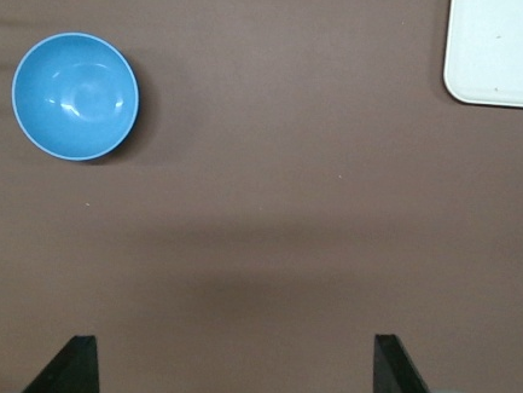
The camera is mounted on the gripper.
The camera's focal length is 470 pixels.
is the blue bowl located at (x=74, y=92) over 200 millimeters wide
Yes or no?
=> no
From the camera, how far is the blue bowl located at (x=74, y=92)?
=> 0.535 meters
